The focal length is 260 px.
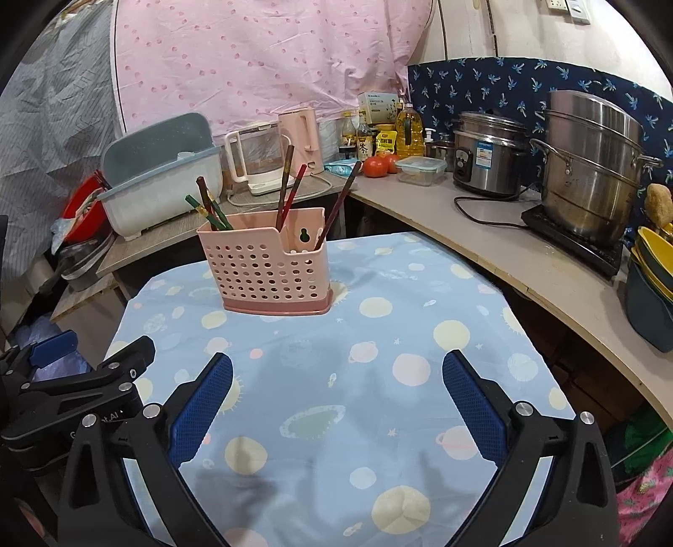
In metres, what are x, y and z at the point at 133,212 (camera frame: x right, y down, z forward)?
(-0.587, -0.202, 0.555)

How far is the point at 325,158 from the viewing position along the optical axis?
1.060m

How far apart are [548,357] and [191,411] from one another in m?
0.638

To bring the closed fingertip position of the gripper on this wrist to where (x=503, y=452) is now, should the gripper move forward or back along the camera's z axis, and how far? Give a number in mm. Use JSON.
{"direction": "back", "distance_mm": 79}

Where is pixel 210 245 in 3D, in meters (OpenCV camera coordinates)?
(-0.187, -0.056, 0.348)

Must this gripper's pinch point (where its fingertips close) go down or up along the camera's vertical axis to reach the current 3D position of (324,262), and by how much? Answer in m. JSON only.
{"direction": "up", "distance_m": 0.066}

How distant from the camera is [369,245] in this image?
56.6 centimetres

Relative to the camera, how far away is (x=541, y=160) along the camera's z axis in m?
0.660

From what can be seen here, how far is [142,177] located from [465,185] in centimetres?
94.9

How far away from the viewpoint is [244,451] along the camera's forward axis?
0.734ft

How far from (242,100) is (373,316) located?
918 mm

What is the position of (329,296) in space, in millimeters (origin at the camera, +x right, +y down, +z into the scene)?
(-15, 21, 408)

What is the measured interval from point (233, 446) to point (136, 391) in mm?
199

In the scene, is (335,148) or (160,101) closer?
(160,101)

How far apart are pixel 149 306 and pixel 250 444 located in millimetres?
384

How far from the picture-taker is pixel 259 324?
38.6 centimetres

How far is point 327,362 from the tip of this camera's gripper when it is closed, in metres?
0.203

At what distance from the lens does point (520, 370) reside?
10.47 inches

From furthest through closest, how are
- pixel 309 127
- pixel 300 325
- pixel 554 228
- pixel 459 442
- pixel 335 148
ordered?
pixel 335 148
pixel 309 127
pixel 554 228
pixel 300 325
pixel 459 442

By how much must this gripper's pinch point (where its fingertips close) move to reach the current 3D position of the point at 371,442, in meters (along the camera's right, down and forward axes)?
(0.033, 0.126, 0.100)

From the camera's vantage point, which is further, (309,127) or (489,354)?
(309,127)

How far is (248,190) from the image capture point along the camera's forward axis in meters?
0.796

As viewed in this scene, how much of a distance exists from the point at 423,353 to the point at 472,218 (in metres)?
0.406

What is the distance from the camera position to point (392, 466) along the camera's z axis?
0.674ft

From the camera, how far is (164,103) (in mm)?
605

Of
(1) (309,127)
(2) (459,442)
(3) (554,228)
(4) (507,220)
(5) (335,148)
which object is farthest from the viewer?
(5) (335,148)

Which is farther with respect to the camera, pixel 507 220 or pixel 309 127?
pixel 309 127
